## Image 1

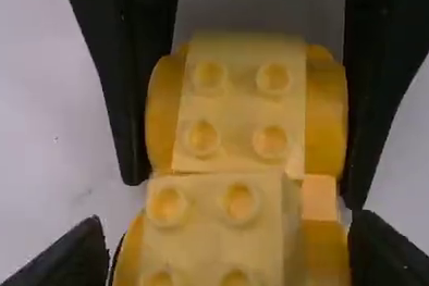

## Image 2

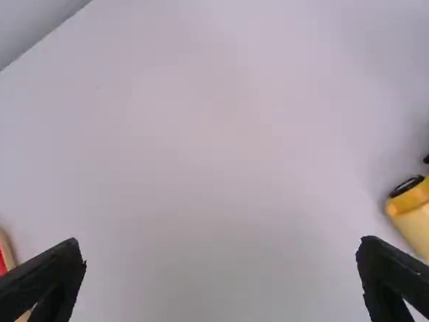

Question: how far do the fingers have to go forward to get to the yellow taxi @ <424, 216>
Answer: around 7.8 centimetres

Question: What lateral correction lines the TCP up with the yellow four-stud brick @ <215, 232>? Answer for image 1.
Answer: 0.3 centimetres to the left

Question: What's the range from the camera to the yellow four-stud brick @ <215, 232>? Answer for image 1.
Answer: around 8.8 centimetres

